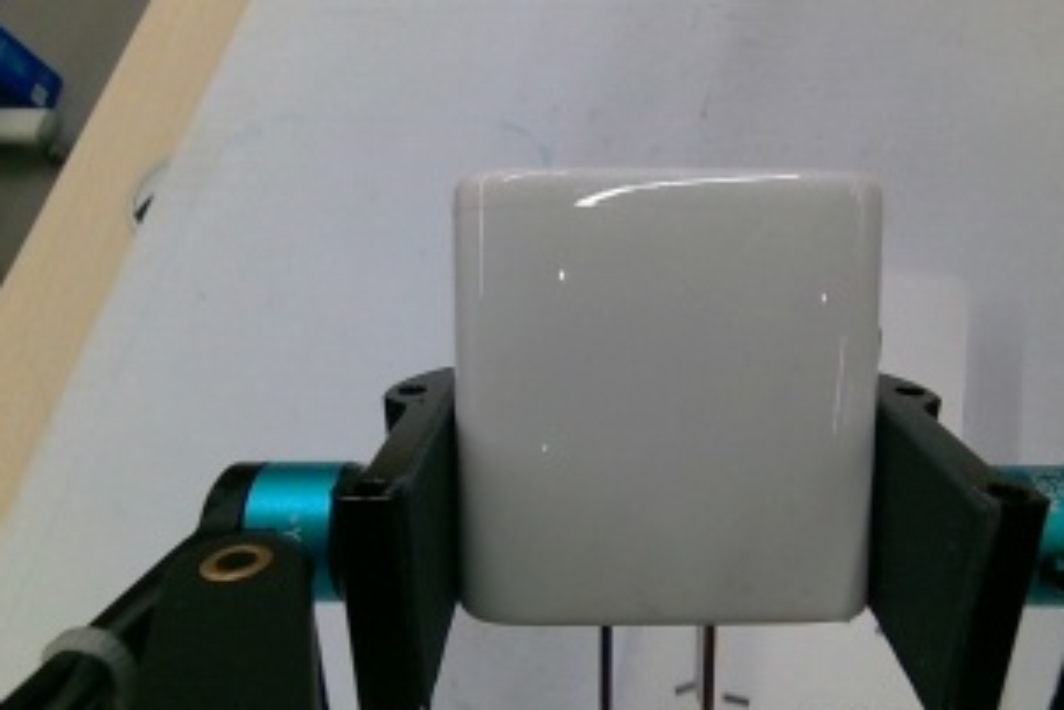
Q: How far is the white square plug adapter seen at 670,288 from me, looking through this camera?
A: Roughly 8.7 cm
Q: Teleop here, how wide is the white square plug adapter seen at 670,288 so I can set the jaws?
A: Roughly 4.9 cm
